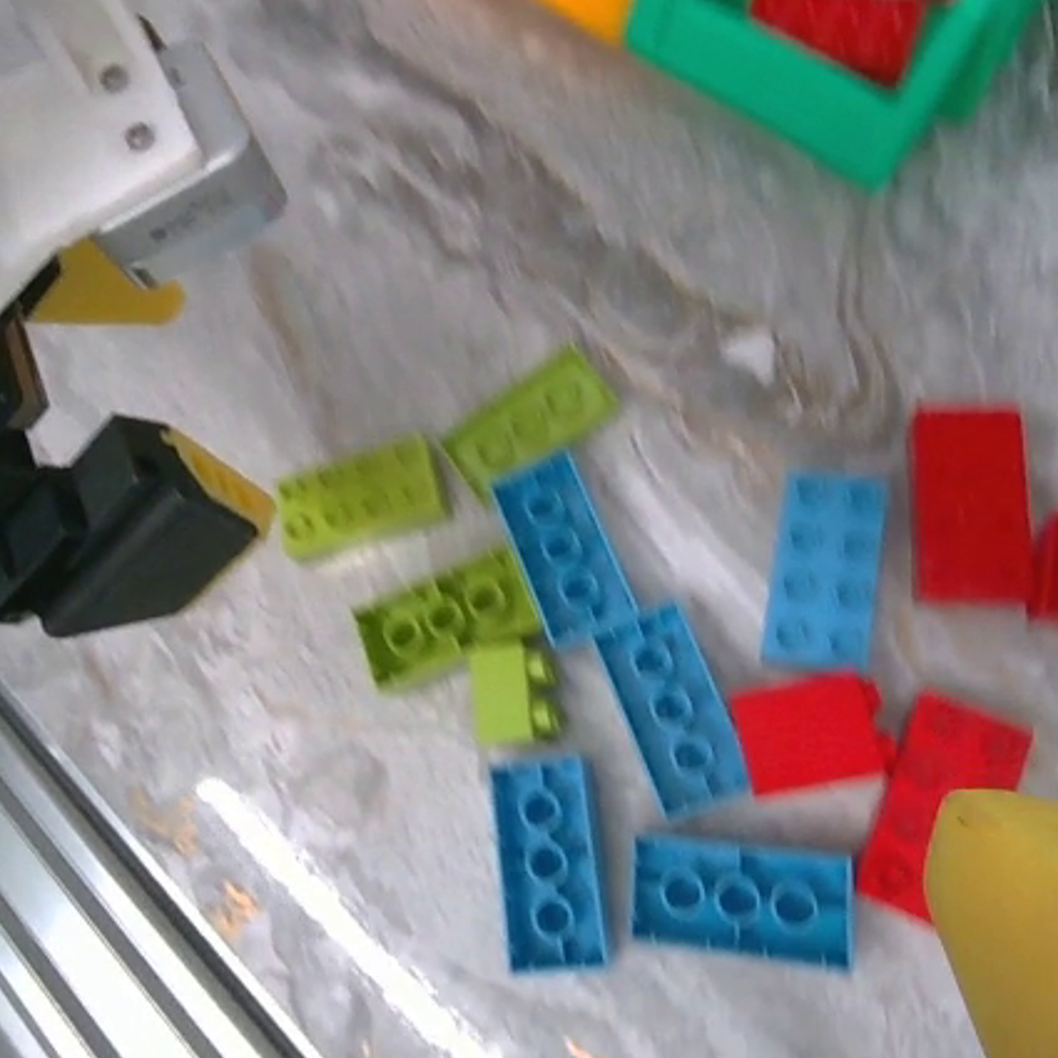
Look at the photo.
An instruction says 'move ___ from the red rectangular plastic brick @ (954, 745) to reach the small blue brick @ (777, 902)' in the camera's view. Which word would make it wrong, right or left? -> right
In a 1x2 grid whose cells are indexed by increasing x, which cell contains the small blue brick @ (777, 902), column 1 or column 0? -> column 1
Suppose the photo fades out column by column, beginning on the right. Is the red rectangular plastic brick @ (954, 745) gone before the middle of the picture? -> yes
